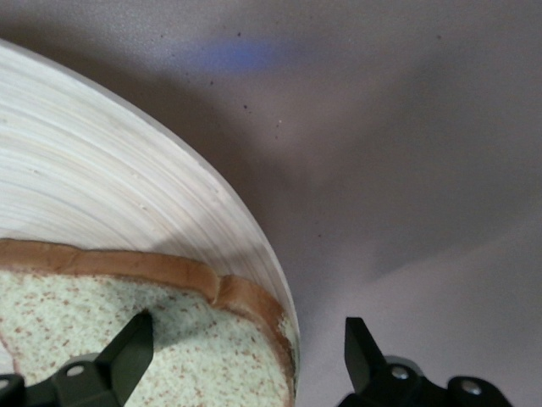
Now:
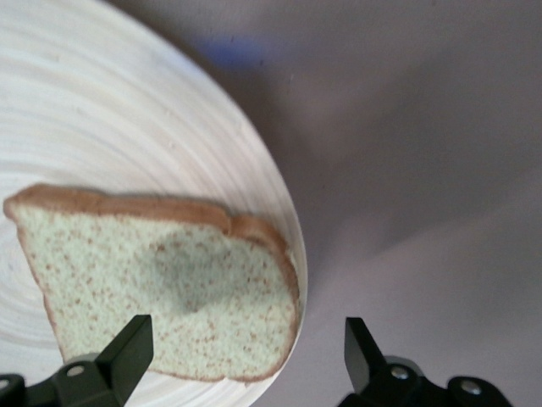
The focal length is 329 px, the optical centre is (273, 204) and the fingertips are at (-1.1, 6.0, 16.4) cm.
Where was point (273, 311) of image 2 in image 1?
[265, 386]
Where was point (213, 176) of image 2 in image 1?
[192, 240]
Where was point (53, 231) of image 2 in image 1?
[23, 293]
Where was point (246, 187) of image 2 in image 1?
[227, 252]
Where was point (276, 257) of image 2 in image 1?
[265, 334]
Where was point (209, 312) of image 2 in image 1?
[196, 379]
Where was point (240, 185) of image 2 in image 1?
[221, 249]
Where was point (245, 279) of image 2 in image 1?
[232, 351]
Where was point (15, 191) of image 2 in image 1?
out of view
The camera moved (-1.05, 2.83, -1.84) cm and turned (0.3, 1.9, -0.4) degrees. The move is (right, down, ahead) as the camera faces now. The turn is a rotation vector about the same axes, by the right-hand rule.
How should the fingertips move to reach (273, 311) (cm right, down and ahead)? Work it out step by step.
Match in image 1: (265, 386)
Lens distortion: small
Corrected for the turn = (265, 386) rotated by (-0.3, -1.9, 0.4) degrees = (253, 388)
Parallax in y = 388 - 311 = 77 px
Pixels from centre = 388 - 204 = 184 px
Depth = (focal length · move down - pixels from centre · move ahead) / parallax = (329 · 2.83 - 184 · (-1.84)) / 77 = (931.07 - (-338.56)) / 77 = 1269.63 / 77 = 16.5 cm
Right of the camera = (x - centre x) · depth / focal length = (273 - 273) · 16.5 / 329 = 0.0 cm
Down from the camera = (y - centre y) · depth / focal length = (311 - 204) · 16.5 / 329 = 5.4 cm
From the fingertips = (right, down, depth) - fingertips = (0.0, 5.4, 16.5) - (-1.1, 6.0, 16.4) = (1.1, -0.6, 0.1) cm
If I closed now, would that point be between the fingertips? yes
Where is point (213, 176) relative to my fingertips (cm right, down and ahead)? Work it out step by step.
Match in image 1: (192, 240)
Lens distortion: small
Corrected for the turn = (192, 240) rotated by (-0.3, -1.9, 0.4) degrees = (180, 241)
Parallax in y = 241 - 176 = 65 px
Pixels from centre = 241 - 204 = 37 px
Depth = (focal length · move down - pixels from centre · move ahead) / parallax = (329 · 2.83 - 37 · (-1.84)) / 65 = (931.07 - (-68.08)) / 65 = 999.15 / 65 = 15.4 cm
Right of the camera = (x - centre x) · depth / focal length = (213 - 273) · 15.4 / 329 = -2.8 cm
Down from the camera = (y - centre y) · depth / focal length = (176 - 204) · 15.4 / 329 = -1.3 cm
From the fingertips = (right, down, depth) - fingertips = (-2.8, -1.3, 15.4) - (-1.1, 6.0, 16.4) = (-1.7, -7.3, -1.0) cm
If I closed now, would that point be between the fingertips? no
